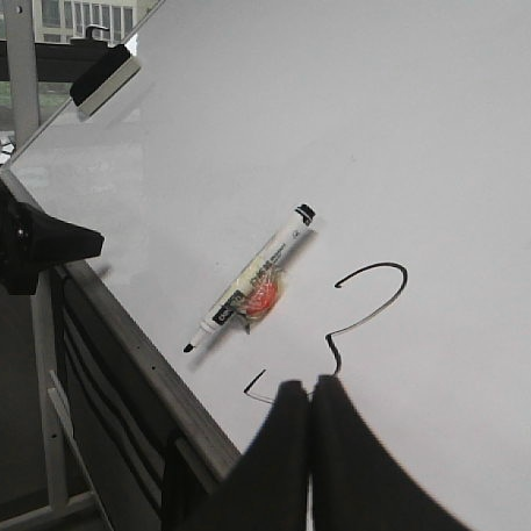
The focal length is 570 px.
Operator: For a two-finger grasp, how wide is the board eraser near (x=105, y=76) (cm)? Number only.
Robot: 5.2
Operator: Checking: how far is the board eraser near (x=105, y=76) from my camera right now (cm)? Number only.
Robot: 80.8
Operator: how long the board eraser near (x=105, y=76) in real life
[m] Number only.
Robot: 0.106
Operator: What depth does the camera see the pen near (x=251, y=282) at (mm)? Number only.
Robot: 405
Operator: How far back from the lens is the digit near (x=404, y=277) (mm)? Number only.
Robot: 361
